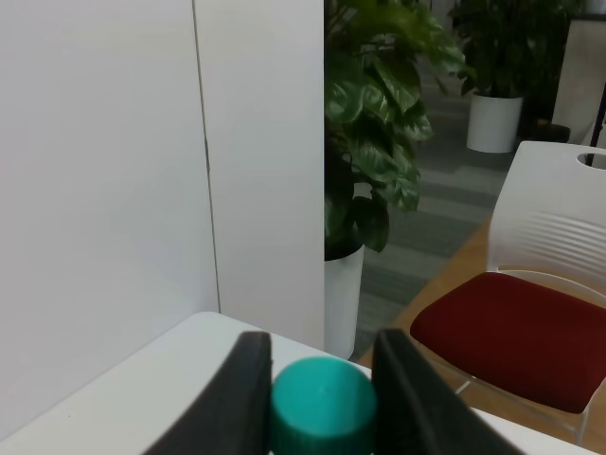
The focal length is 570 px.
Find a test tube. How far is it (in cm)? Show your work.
Location: (320, 407)
Opposite edges: (271, 405), (376, 405)
Apparent size = 376 - 271 = 105 px
Real size ≈ 2.0 cm
Depth = focal length × real size / apparent size = 570 × 2.0 / 105 = 10.9 cm
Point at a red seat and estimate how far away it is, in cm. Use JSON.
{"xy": [522, 332], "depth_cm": 127.1}
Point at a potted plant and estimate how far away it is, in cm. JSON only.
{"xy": [378, 142], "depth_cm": 143.8}
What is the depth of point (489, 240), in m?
1.541
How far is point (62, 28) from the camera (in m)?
0.543
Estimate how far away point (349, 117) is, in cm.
124.4
